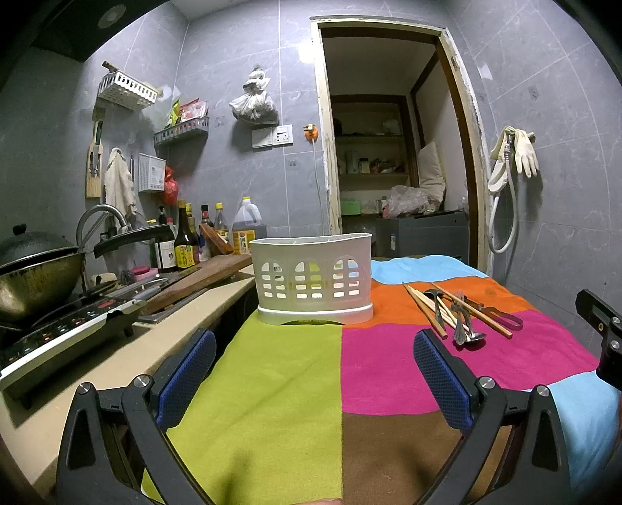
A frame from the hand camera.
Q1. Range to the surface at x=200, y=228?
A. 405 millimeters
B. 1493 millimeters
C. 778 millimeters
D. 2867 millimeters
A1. C.

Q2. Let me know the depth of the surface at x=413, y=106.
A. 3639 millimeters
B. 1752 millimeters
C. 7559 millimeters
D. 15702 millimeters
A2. B.

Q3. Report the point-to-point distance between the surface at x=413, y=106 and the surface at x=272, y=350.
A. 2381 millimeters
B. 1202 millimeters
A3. A.

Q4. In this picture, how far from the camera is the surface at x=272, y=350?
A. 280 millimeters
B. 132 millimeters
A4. A.

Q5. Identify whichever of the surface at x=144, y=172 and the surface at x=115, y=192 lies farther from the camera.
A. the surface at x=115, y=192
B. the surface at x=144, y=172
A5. B.

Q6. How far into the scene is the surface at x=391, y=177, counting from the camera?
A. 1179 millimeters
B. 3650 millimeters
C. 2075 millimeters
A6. C.

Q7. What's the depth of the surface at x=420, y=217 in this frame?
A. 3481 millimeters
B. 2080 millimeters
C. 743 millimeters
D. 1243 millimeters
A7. D.

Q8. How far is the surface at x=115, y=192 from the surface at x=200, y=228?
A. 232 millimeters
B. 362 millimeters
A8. B.

